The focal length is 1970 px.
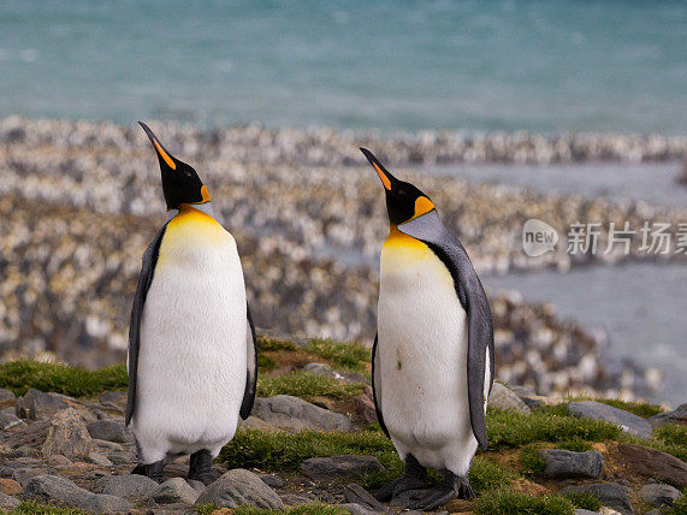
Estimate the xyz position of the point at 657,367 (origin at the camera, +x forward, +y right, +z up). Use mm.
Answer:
(30705, 4876, -1709)

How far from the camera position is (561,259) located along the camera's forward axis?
1705 inches

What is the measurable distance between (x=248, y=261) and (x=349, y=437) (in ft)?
83.8

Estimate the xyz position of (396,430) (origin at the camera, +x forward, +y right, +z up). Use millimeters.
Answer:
(10587, 284, -926)

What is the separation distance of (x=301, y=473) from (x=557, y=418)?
2.38 metres

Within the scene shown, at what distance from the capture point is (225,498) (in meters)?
9.18

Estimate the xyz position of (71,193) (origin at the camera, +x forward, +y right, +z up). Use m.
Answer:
(51.74, -7.16, 1.69)

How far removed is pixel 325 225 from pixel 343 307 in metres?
14.5

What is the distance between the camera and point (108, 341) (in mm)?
29627

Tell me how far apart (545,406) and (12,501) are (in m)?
6.18

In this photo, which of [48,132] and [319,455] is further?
[48,132]

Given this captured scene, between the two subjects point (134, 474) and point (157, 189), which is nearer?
point (134, 474)

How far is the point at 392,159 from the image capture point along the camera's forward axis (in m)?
69.6

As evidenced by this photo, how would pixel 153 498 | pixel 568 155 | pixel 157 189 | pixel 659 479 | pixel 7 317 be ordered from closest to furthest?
pixel 153 498 < pixel 659 479 < pixel 7 317 < pixel 157 189 < pixel 568 155

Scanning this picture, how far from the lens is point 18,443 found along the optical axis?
11.9 meters

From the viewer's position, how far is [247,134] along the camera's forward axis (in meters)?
78.1

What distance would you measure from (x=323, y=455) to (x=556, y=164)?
6123 cm

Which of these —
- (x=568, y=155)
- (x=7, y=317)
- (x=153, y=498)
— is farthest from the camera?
(x=568, y=155)

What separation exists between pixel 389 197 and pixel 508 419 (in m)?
3.47

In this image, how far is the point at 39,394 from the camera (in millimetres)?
13522

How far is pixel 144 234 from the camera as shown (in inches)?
1668

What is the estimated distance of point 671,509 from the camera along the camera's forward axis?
1098 cm

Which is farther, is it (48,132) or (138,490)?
(48,132)
